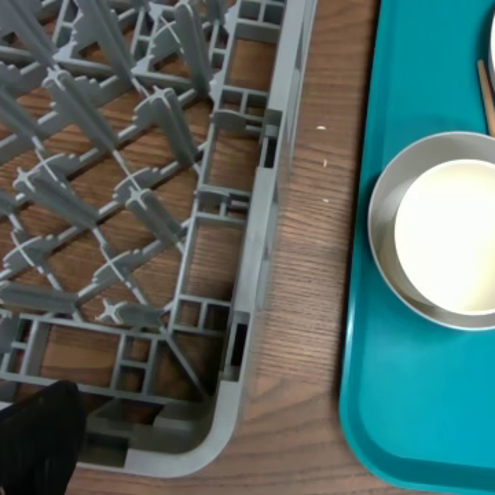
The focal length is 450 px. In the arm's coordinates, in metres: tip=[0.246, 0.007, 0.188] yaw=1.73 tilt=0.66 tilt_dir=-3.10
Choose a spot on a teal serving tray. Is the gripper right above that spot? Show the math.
Teal serving tray: at (433, 380)
Going straight down, the gripper lands at: (270, 362)
Error right in the image ≈ 0.107 m
Error up in the image ≈ -0.011 m
Image right, in the arm's axes = (cos(yaw), sin(yaw)) = (cos(1.73), sin(1.73)) = (-0.159, 0.987)
Image up, in the arm's axes = (-sin(yaw), cos(yaw)) = (-0.987, -0.159)
Move = error right × image right + error up × image up = 0.107 × (-0.159, 0.987) + (-0.011) × (-0.987, -0.159) = (-0.006, 0.107) m
Target = tip + move = (0.246, 0.007) + (-0.006, 0.107) = (0.240, 0.114) m
Length of the move = √((-0.006)² + 0.107²) = 0.107 m
Lined up (within 0.02 m)? 0.107 ≥ 0.02, so no
